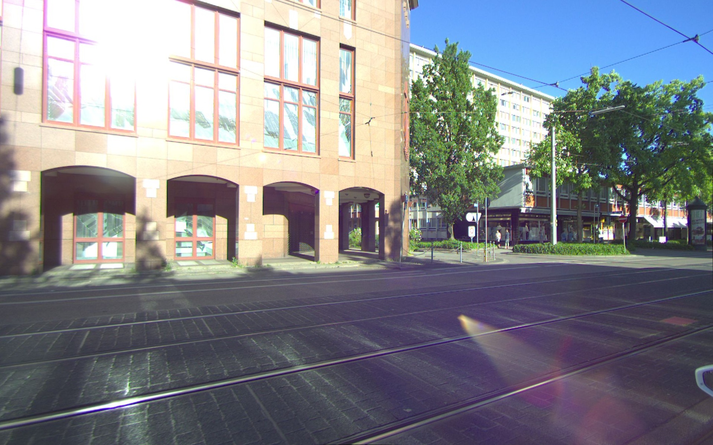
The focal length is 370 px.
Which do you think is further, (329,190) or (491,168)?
(491,168)

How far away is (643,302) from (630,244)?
32.8m

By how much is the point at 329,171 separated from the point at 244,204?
4358 millimetres

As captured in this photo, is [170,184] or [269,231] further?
[269,231]

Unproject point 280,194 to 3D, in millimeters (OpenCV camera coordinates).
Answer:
(-4174, -1557, 19363)

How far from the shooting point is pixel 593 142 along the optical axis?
107 ft

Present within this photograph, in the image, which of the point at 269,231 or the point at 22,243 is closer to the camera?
the point at 22,243

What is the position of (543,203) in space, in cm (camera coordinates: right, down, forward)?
(1955, -226, 3875)

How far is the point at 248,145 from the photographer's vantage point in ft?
51.1

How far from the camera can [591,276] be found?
429 inches

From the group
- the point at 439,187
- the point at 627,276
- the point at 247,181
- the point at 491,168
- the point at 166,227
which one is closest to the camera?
the point at 627,276

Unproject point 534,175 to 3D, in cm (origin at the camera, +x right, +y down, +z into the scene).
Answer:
(1793, -488, 3749)

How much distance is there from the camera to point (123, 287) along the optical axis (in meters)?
8.74

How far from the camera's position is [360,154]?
18398mm

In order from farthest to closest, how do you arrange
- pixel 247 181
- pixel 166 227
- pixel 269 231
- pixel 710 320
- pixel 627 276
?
pixel 269 231 → pixel 166 227 → pixel 247 181 → pixel 627 276 → pixel 710 320

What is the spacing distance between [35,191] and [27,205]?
0.48 m

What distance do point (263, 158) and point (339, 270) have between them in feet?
19.7

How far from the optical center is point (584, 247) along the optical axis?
2817cm

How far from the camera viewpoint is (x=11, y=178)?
11749mm

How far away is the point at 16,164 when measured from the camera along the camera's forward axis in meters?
11.8

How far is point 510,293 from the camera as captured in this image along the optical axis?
7.73 m

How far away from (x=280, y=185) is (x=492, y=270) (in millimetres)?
11469

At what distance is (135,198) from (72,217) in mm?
3992
